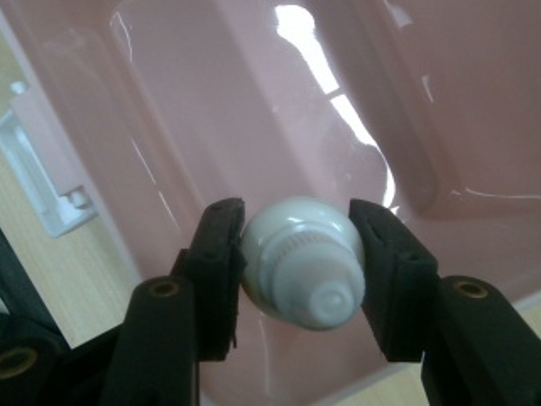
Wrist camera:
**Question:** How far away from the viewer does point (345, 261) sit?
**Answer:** I'd estimate 7.5 centimeters.

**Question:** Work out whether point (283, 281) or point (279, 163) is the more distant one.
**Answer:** That would be point (279, 163).

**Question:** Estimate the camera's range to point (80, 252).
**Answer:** The depth is 23.9 centimeters.

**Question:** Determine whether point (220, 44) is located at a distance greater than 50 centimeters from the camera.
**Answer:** no

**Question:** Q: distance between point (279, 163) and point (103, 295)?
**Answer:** Close to 14.6 centimeters.

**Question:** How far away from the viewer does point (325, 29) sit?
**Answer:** It's roughly 23.0 centimeters from the lens.

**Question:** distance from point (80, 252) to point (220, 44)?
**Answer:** Just about 16.3 centimeters.

